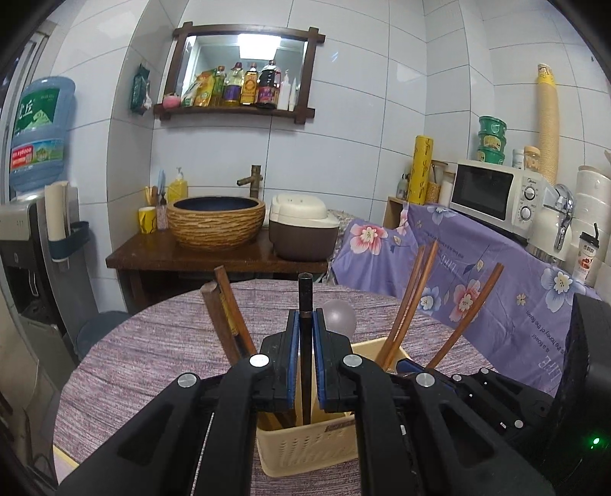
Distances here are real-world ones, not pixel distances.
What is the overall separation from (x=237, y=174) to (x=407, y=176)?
0.924 metres

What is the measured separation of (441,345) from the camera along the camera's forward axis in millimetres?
413

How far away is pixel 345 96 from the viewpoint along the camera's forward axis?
100.9 cm

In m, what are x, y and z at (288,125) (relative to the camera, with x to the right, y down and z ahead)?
(-0.084, -0.637, 1.018)

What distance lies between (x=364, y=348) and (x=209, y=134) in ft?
3.692

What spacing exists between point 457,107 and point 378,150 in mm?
551

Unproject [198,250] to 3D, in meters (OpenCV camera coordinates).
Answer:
(-0.374, -0.019, 0.750)

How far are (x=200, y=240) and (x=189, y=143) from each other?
0.580 meters

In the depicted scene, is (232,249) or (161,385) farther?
(232,249)

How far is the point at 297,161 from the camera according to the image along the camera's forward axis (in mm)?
1101

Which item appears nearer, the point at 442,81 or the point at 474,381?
the point at 474,381

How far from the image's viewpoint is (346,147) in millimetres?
1123

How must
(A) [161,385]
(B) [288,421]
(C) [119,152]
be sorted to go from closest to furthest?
(B) [288,421] → (A) [161,385] → (C) [119,152]

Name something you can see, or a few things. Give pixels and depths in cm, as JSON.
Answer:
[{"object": "cream plastic utensil basket", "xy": [305, 445], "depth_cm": 14.0}, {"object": "rice cooker", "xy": [301, 233], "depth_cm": 71.0}, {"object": "black chopstick", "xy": [305, 301], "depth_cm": 12.0}, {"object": "dark wooden counter", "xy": [213, 258], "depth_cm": 71.5}, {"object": "purple floral cloth", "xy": [477, 274], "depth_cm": 66.3}]

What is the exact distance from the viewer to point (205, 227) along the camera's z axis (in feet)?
2.270

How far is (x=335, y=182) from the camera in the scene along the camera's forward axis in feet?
3.893

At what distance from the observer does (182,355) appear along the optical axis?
1.091 feet

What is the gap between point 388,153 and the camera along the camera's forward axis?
1.183m
